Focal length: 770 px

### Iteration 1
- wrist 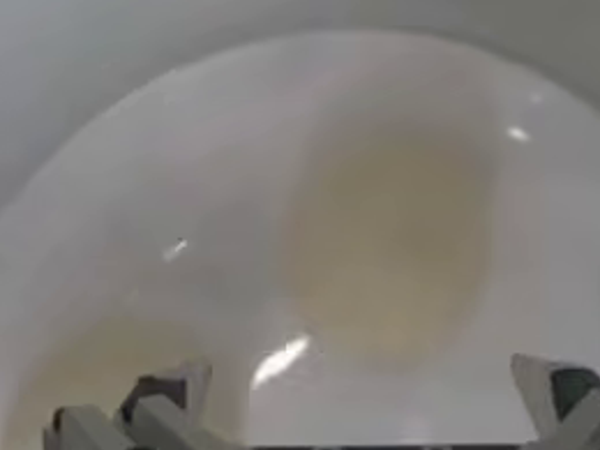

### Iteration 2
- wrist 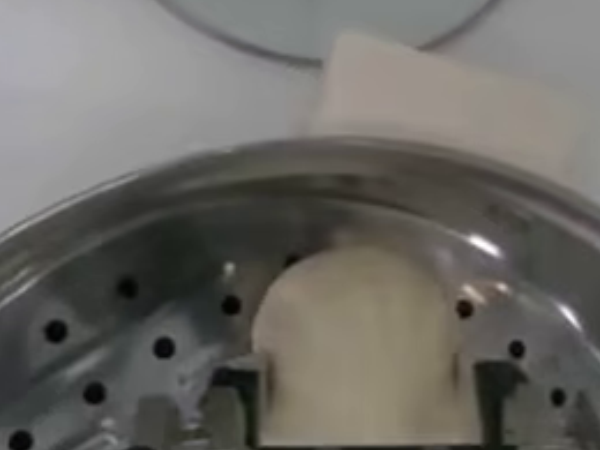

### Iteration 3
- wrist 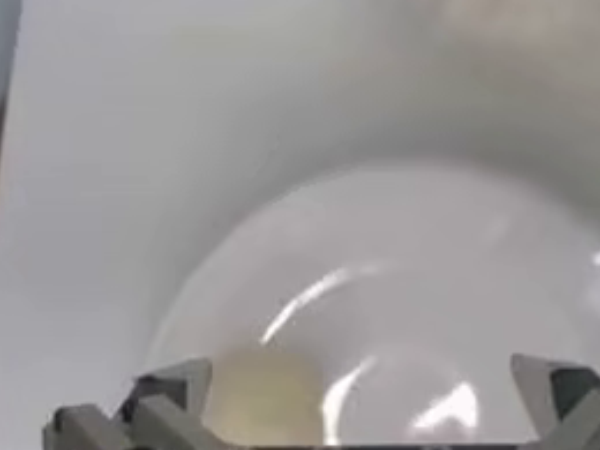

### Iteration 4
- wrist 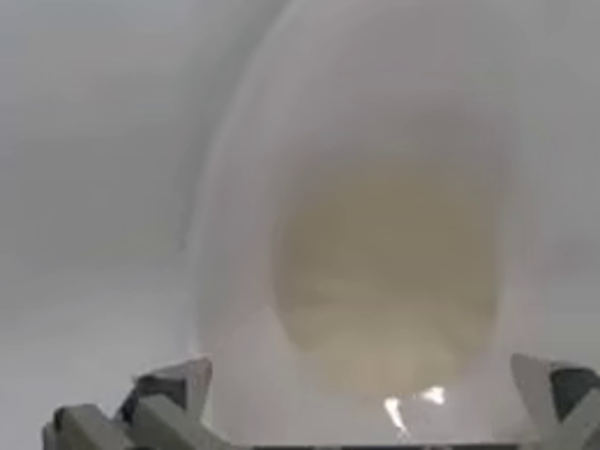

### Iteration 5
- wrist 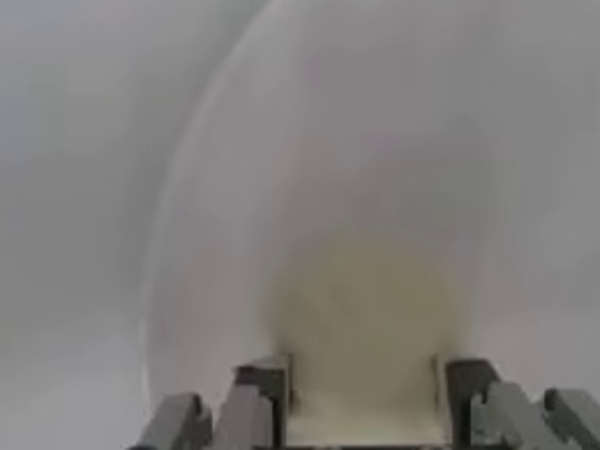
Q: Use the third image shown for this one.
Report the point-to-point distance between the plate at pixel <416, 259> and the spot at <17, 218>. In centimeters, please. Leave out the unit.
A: 22.2
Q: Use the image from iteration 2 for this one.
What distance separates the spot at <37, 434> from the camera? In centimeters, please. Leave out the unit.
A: 23.1
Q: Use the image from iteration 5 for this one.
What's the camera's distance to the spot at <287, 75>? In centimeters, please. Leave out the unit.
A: 24.1
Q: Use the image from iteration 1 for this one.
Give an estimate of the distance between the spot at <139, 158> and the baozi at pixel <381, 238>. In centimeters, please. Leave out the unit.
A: 9.4
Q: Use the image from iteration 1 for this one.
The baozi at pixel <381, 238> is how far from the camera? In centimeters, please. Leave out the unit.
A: 29.0
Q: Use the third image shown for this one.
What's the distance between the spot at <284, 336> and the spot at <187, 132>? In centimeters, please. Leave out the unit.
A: 12.5
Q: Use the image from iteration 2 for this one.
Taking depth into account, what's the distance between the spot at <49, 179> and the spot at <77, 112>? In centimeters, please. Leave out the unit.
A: 3.6
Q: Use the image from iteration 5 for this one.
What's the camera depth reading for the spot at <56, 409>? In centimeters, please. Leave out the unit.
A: 25.8
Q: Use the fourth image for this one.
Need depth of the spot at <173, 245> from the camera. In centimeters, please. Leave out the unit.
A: 27.3
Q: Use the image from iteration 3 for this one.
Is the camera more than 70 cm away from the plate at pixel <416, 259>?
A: no
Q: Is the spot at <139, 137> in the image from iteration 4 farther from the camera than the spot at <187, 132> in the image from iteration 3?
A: no
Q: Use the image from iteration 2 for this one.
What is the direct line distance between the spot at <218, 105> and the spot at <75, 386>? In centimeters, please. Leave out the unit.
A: 18.8
